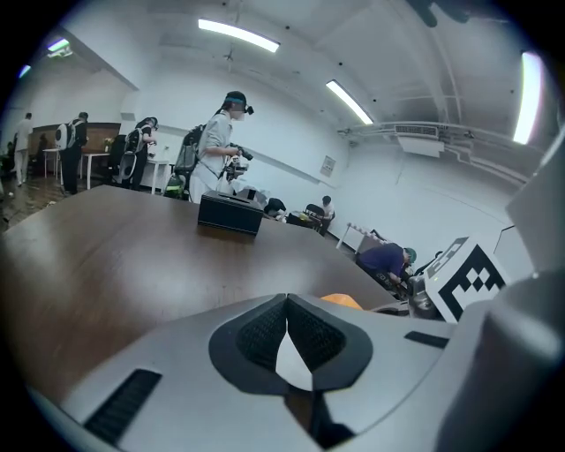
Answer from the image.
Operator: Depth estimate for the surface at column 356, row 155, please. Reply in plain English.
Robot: Looking through the camera, the surface at column 356, row 155 is about 3.54 m away.
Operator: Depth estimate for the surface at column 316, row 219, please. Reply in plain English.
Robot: Looking through the camera, the surface at column 316, row 219 is about 2.96 m away.
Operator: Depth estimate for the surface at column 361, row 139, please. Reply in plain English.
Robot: Looking through the camera, the surface at column 361, row 139 is about 3.36 m away.
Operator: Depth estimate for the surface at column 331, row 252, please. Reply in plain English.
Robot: Looking through the camera, the surface at column 331, row 252 is about 0.58 m away.
